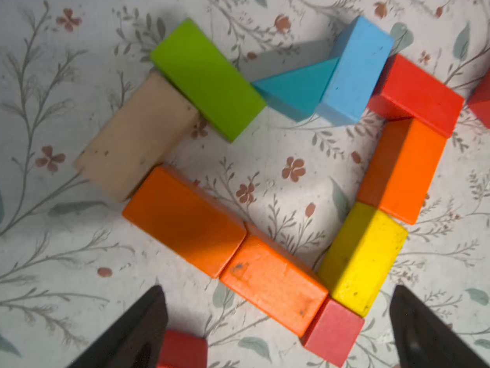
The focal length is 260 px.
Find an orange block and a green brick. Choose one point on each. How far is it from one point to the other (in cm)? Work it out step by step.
Orange block: pixel (403, 165), depth: about 16.6 cm
Green brick: pixel (187, 57), depth: about 13.8 cm
Gap in the image plane: about 13.8 cm
Depth gap = 16.6 - 13.8 = 2.8 cm
Straight-line distance = sqrt(gap in the image plane^2 + depth gap^2) = sqrt(13.8^2 + 2.8^2) = 14.1 cm
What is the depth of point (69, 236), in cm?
15.2
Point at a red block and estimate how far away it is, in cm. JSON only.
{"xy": [408, 94], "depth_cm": 16.8}
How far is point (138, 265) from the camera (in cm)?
15.9
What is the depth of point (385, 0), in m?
0.197
